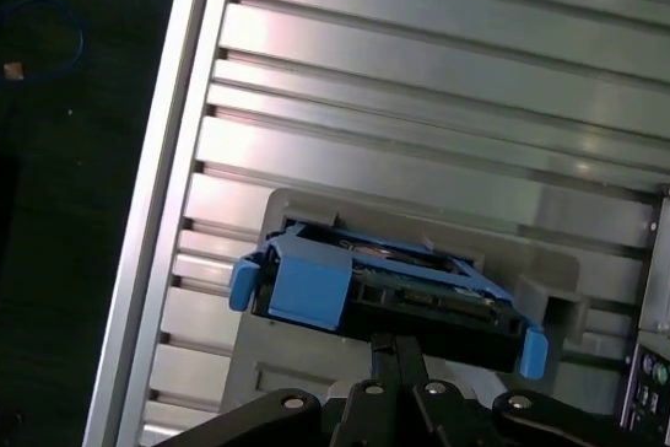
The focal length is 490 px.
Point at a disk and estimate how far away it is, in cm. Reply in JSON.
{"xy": [379, 297], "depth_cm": 17.9}
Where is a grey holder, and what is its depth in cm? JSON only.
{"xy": [465, 232], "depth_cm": 33.2}
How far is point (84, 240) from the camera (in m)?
1.13
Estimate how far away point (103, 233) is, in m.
1.14
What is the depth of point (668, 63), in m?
0.34
